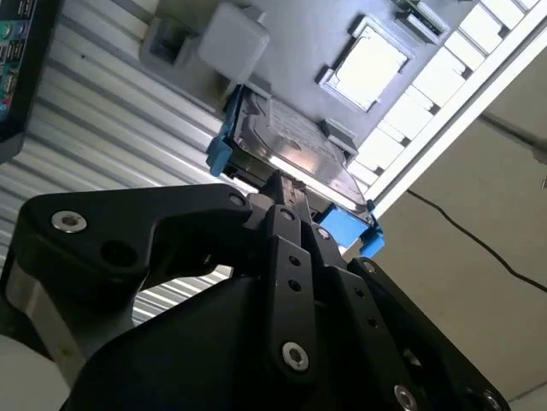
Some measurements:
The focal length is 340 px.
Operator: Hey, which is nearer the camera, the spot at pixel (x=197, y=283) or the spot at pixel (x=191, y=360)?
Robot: the spot at pixel (x=191, y=360)
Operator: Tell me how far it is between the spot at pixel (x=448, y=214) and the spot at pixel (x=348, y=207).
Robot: 134.3 centimeters
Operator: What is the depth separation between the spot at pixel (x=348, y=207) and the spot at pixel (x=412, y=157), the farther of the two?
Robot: 15.0 centimeters
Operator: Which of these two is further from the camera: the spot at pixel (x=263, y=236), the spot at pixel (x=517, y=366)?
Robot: the spot at pixel (x=517, y=366)
